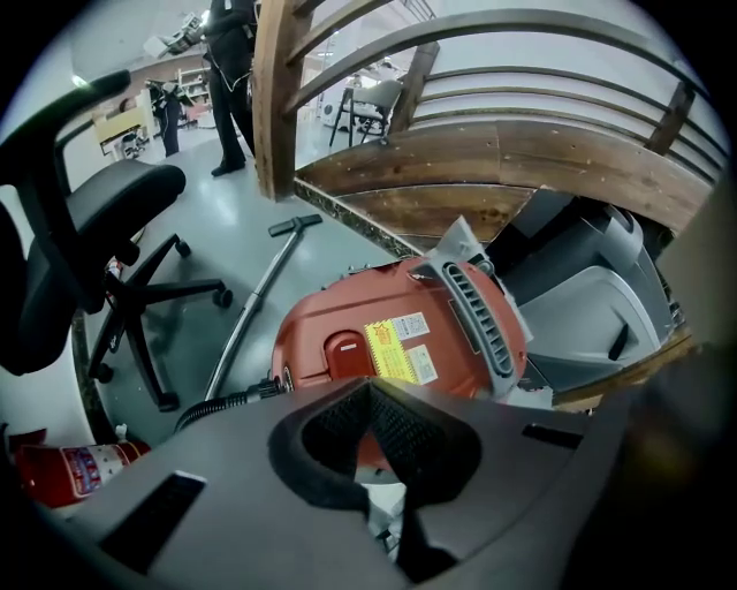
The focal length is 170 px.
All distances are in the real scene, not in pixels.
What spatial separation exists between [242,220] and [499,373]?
1065mm

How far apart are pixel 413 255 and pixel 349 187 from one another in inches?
16.99

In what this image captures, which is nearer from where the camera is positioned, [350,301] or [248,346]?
[350,301]

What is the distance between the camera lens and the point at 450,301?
17.6 centimetres

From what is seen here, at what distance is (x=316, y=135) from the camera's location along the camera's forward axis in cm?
184.5

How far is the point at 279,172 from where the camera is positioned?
2.455 ft

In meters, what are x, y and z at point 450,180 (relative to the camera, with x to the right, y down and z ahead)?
(0.282, -0.374, 0.493)

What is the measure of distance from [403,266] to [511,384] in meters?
0.15

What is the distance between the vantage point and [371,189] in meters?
0.68

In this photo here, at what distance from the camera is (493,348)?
11.7 cm

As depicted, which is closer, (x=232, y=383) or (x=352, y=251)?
(x=232, y=383)

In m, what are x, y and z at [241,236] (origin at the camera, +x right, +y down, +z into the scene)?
(-0.585, -0.260, 0.698)

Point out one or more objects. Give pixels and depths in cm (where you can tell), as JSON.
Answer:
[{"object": "vacuum cleaner", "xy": [396, 335], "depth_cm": 15.1}, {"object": "hose", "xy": [219, 407]}, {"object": "floor", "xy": [219, 229], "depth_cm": 69.2}]

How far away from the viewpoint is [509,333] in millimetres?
168

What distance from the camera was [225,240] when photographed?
66.8cm

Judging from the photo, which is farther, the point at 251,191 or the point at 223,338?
the point at 251,191

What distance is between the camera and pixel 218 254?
624 mm

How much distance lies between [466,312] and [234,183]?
146.8cm
